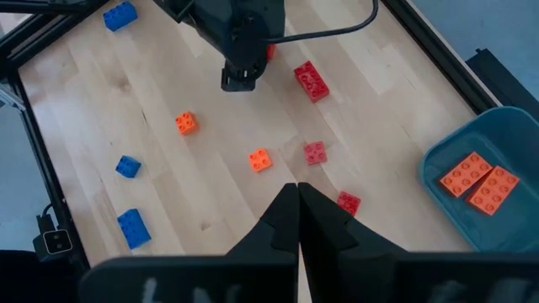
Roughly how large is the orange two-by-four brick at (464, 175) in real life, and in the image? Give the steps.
True size ≈ 6.6 cm
Opposite edges: (447, 189), (483, 160)
Size in pixels = sqrt((483 - 447)^2 + (189 - 160)^2) = 46 px
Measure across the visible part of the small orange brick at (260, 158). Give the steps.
True size ≈ 3.4 cm
Opposite edges: (250, 164), (268, 155)
Size in pixels = sqrt((268 - 250)^2 + (164 - 155)^2) = 20 px
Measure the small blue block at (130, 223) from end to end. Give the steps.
True size ≈ 6.7 cm
Opposite edges: (125, 212), (141, 244)
Size in pixels = sqrt((141 - 125)^2 + (244 - 212)^2) = 36 px
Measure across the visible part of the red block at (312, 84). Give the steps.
True size ≈ 6.7 cm
Opposite edges: (301, 66), (322, 98)
Size in pixels = sqrt((322 - 301)^2 + (98 - 66)^2) = 38 px
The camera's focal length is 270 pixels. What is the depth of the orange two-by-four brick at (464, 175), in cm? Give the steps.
Depth = focal length * true size / size in pixels = 270 * 6.6 / 46 = 38.7 cm
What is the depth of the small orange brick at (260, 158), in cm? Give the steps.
Depth = focal length * true size / size in pixels = 270 * 3.4 / 20 = 45.9 cm
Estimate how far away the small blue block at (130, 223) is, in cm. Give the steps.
Depth = focal length * true size / size in pixels = 270 * 6.7 / 36 = 50.2 cm
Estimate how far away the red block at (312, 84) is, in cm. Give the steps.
Depth = focal length * true size / size in pixels = 270 * 6.7 / 38 = 47.6 cm
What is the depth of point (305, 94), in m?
0.48
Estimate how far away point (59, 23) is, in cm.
60.6
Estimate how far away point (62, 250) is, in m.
0.50
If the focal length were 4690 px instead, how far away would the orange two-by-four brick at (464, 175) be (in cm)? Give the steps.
Depth = focal length * true size / size in pixels = 4690 * 6.6 / 46 = 672.9 cm
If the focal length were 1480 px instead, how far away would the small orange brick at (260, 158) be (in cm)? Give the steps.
Depth = focal length * true size / size in pixels = 1480 * 3.4 / 20 = 251.6 cm
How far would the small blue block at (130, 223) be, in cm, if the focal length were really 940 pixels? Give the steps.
Depth = focal length * true size / size in pixels = 940 * 6.7 / 36 = 174.9 cm
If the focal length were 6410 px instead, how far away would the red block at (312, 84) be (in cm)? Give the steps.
Depth = focal length * true size / size in pixels = 6410 * 6.7 / 38 = 1130.2 cm
